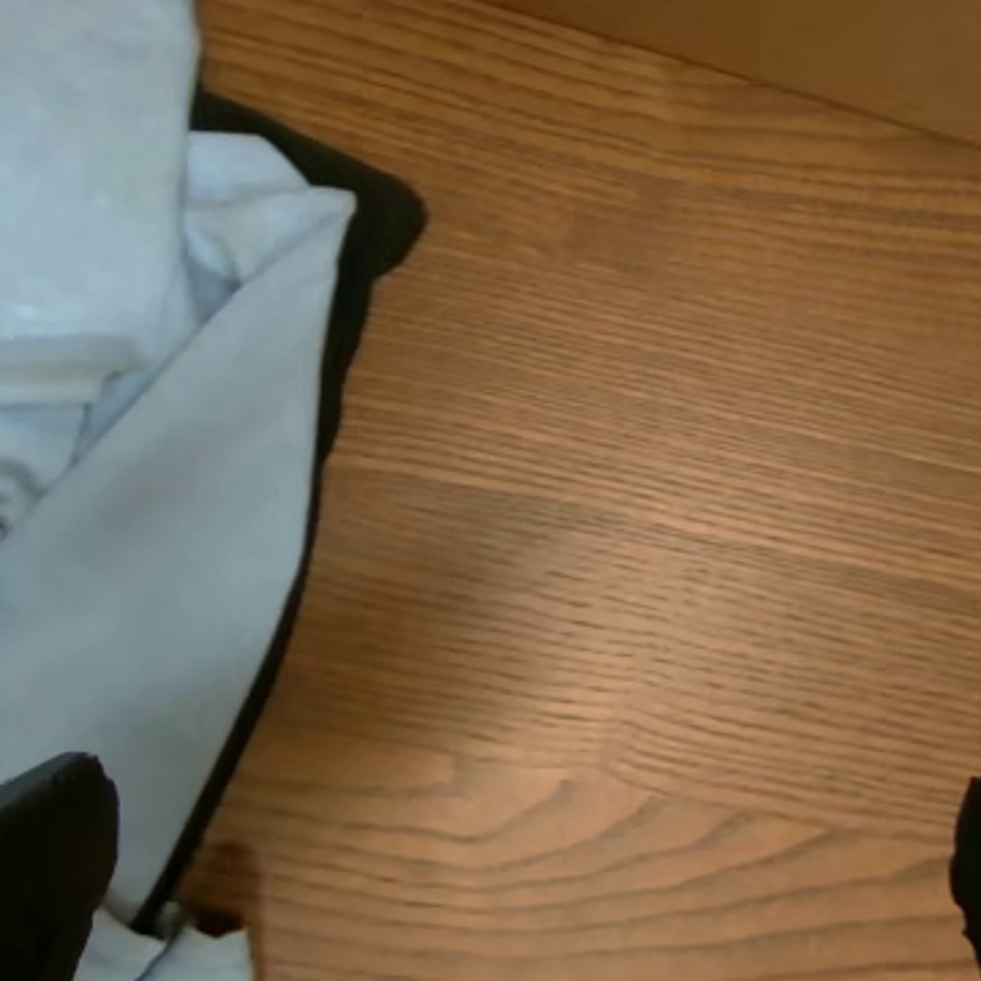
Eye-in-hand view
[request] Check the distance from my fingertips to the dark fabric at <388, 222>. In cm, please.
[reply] 23.4 cm
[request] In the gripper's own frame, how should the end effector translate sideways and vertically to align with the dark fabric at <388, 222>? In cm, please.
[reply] left by 4.9 cm, then up by 2.4 cm
